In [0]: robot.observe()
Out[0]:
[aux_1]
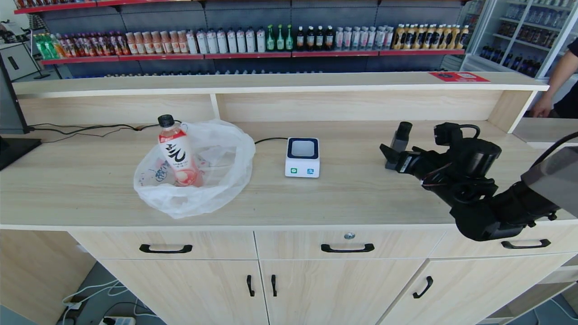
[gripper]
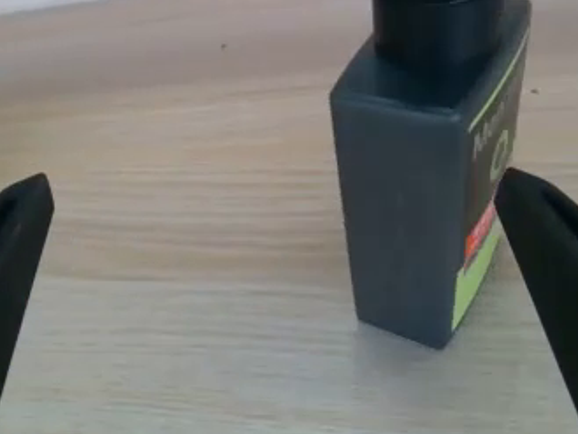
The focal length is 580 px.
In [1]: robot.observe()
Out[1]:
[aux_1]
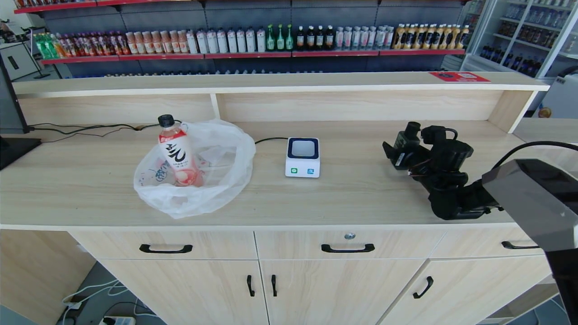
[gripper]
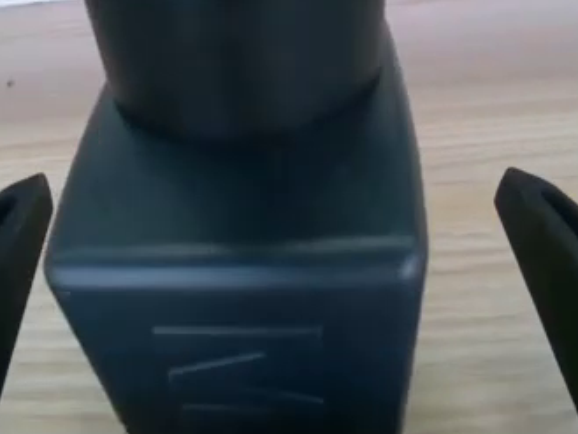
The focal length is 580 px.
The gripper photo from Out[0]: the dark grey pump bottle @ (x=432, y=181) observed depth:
6 inches
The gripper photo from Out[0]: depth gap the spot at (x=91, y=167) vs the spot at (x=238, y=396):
4 inches
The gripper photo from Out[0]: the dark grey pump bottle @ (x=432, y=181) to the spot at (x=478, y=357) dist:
3 inches
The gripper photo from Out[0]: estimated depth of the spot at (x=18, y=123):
13 inches
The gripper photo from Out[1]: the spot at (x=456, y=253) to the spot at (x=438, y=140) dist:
2 inches
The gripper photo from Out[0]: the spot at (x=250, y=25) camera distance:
14 inches
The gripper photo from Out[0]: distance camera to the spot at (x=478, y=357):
8 inches
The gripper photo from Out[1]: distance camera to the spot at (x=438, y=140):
8 inches
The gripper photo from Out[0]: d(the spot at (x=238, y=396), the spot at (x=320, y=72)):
7 inches
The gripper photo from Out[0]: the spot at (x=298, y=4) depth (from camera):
15 inches
